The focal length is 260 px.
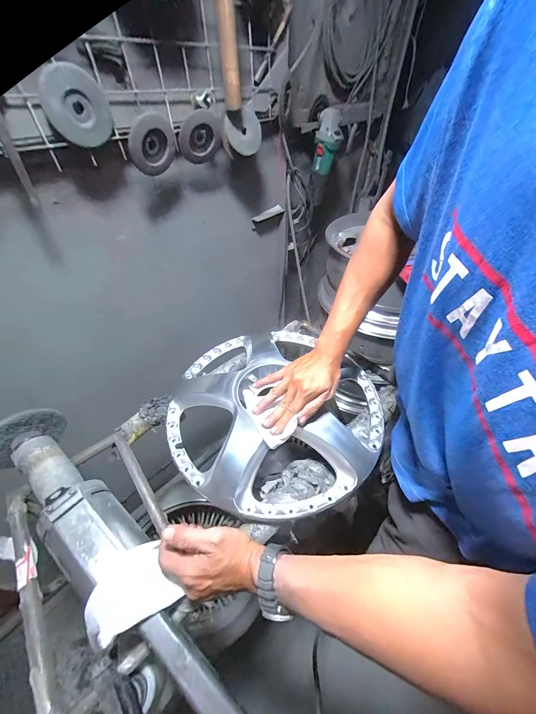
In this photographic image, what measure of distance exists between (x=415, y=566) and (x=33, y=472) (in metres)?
0.556

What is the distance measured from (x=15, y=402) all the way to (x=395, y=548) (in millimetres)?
833

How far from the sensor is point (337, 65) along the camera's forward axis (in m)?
0.778

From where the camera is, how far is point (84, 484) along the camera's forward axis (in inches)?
16.05

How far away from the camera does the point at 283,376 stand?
1.632 feet

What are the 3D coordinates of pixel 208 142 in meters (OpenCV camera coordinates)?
(-0.123, -0.442, 0.544)

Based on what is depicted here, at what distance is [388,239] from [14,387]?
77.0cm

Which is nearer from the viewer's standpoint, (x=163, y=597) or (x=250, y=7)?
(x=163, y=597)

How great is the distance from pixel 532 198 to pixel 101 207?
2.080 ft

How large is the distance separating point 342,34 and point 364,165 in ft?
1.222

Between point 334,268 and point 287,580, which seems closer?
point 287,580

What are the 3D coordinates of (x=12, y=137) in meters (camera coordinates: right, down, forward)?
(-0.361, -0.310, 0.373)

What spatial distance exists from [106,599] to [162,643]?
85mm

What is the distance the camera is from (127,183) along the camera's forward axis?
1.747 feet

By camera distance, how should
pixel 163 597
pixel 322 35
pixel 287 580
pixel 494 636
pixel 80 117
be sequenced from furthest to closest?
pixel 322 35 → pixel 80 117 → pixel 163 597 → pixel 287 580 → pixel 494 636

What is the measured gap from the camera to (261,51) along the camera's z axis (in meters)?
0.542

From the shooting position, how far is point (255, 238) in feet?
2.685

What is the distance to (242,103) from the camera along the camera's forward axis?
0.553 meters

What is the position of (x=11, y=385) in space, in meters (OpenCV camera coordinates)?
(-0.535, 0.059, 0.551)

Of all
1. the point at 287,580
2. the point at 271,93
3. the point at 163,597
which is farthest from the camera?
the point at 271,93

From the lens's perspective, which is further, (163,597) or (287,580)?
(163,597)

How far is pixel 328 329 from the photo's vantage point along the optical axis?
0.473m

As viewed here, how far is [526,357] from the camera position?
0.172 meters
